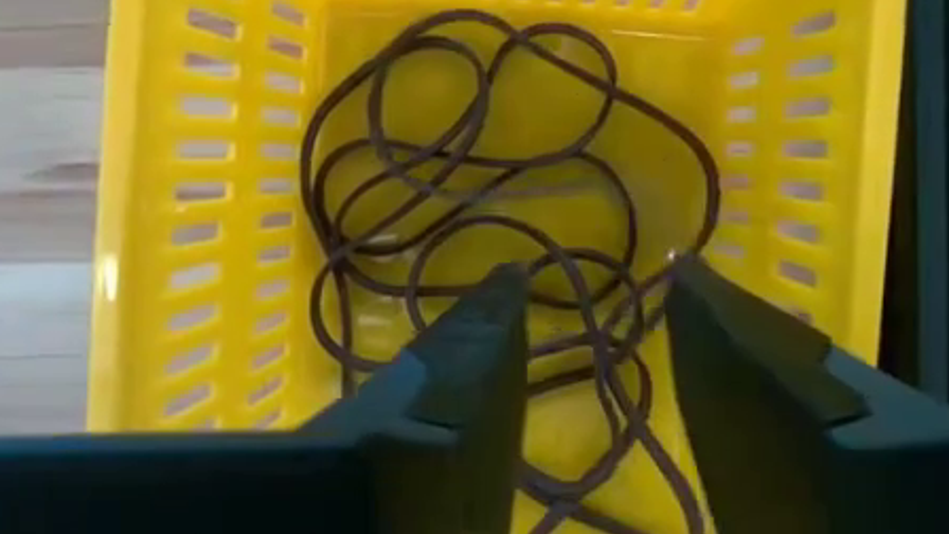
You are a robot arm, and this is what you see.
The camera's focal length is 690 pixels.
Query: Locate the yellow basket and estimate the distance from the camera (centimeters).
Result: (189, 107), 11.5 centimetres
